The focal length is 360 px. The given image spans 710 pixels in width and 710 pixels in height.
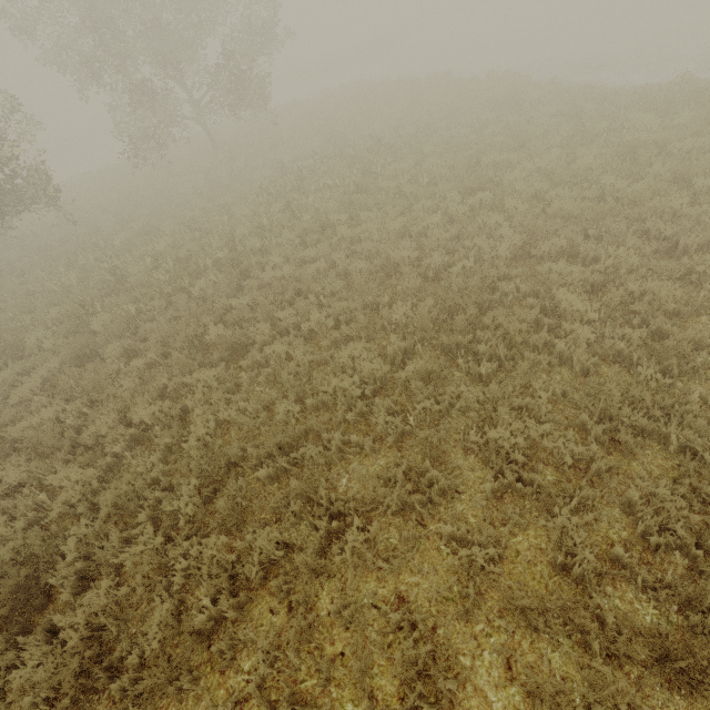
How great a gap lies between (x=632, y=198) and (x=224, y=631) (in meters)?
10.2

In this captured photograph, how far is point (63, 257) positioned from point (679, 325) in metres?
17.6

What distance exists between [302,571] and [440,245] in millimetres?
6615

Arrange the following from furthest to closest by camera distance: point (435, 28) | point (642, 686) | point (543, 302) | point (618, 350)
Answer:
point (435, 28)
point (543, 302)
point (618, 350)
point (642, 686)

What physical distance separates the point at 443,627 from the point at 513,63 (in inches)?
1125

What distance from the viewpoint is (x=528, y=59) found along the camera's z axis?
21438 millimetres

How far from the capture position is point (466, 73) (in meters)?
22.5

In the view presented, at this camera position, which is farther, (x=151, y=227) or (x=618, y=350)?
(x=151, y=227)

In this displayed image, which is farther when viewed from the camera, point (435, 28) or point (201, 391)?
point (435, 28)

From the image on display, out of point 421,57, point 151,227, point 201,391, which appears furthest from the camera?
point 421,57

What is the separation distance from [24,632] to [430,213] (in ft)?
32.8

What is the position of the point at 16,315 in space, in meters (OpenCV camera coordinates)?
(-10.07, -1.17, 10.55)

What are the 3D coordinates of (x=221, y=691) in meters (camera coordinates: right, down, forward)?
(-1.33, 3.36, 3.54)

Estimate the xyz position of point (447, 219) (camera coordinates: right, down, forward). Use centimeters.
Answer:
(234, -343, 896)

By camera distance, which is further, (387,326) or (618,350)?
(387,326)

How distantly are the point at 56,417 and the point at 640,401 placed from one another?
33.3ft

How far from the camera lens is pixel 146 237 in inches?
506

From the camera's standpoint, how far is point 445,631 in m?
3.31

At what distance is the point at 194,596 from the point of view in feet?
13.9

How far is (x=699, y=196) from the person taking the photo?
22.7 ft

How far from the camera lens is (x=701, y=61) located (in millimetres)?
13617

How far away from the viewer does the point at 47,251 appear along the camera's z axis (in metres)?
14.2

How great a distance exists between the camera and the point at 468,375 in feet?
18.2
